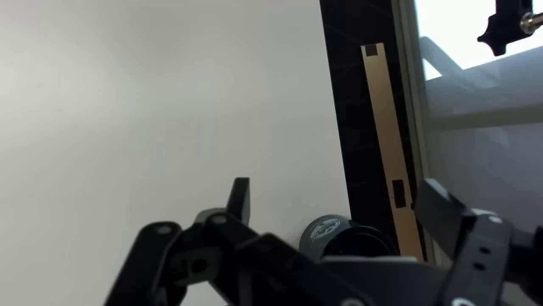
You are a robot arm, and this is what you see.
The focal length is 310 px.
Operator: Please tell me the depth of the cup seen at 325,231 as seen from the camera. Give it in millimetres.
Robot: 391 millimetres.
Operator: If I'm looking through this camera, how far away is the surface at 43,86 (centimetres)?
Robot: 37 centimetres.
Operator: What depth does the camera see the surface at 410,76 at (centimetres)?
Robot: 131 centimetres.
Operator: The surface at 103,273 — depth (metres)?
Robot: 0.39 metres.
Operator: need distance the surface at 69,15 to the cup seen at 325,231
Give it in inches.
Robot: 16 inches.
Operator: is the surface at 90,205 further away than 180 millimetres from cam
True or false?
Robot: True.
